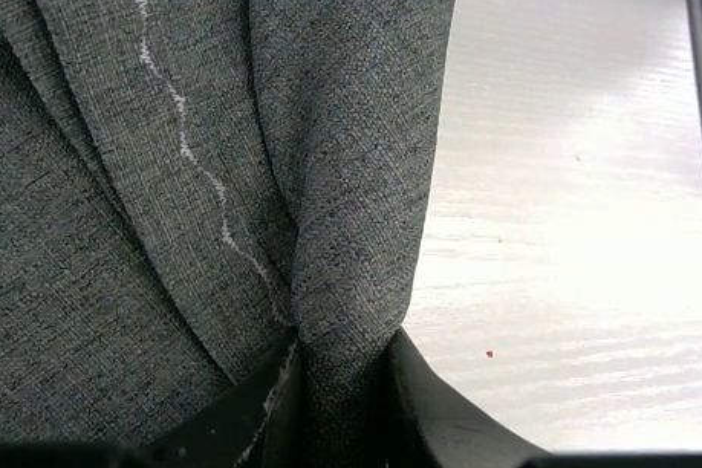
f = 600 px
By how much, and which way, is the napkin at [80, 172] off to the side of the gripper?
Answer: 2.5 in left
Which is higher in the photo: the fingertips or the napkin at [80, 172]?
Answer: The napkin at [80, 172]
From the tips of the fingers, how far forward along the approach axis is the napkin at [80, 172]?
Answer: Roughly 1.2 in
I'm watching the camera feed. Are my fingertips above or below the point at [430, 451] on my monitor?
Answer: Above
